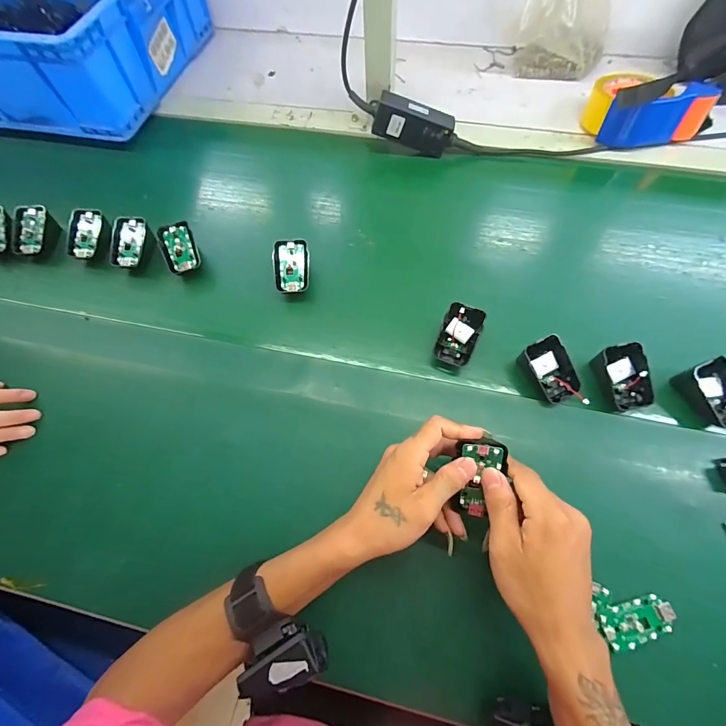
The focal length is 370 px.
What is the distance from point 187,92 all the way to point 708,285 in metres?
0.889

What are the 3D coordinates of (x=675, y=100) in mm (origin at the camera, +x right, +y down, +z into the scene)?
(433, -364, 509)

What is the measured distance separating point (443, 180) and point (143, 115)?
1.741 feet

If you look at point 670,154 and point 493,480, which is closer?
point 493,480

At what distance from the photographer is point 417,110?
0.525 meters

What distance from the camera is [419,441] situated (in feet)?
0.992

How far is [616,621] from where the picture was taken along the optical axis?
326mm

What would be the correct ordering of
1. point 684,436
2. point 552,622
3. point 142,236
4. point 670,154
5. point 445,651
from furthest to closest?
1. point 670,154
2. point 142,236
3. point 684,436
4. point 445,651
5. point 552,622

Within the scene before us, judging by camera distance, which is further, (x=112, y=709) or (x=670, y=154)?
(x=670, y=154)

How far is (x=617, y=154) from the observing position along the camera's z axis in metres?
0.554

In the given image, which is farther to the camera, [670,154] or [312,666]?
[670,154]

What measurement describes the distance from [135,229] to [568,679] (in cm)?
65.0

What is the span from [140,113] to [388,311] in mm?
547

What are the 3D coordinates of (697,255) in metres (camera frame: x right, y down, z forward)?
(0.436, -0.140, 0.480)

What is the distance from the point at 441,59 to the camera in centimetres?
69.8

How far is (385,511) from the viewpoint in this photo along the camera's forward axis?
0.949 feet

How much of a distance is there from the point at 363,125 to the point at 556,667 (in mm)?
707

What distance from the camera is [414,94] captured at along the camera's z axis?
0.652 meters

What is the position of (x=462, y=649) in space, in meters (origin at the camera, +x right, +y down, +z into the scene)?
(0.093, 0.268, 0.344)

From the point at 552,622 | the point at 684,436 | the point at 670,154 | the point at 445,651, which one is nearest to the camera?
the point at 552,622

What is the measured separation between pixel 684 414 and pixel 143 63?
0.938 m

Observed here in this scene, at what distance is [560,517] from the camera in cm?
26.6

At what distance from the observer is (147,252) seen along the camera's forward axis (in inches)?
19.77
